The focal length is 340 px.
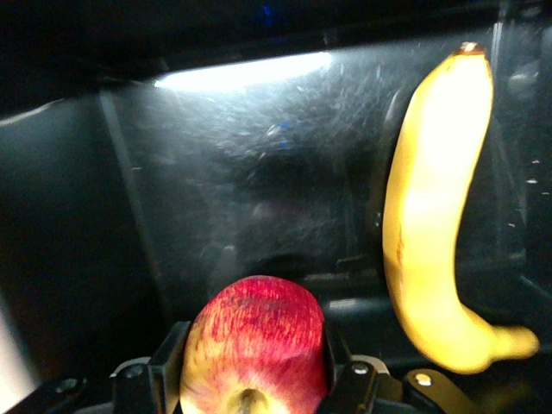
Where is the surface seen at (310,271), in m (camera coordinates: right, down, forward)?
(0.021, 0.040, 0.220)

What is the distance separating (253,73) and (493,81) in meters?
0.132

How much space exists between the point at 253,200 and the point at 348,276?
8.0cm

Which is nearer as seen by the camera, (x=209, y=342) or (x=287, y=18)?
(x=209, y=342)

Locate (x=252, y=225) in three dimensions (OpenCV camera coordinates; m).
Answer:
(-0.017, 0.009, 0.212)

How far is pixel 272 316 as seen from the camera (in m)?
0.136

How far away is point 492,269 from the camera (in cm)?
21.5

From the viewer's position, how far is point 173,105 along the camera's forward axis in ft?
0.627

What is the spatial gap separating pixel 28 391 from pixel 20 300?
0.036 meters

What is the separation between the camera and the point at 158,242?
0.216 meters

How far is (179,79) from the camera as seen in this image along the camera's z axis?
187mm

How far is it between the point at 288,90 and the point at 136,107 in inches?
3.46

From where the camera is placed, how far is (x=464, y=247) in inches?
8.33

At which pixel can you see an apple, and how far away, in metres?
(255,346), 0.128 metres

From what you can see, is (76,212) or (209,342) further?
(76,212)

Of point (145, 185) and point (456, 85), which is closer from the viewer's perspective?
point (456, 85)

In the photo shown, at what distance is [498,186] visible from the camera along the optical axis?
0.199 meters

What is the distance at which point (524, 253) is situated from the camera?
211mm
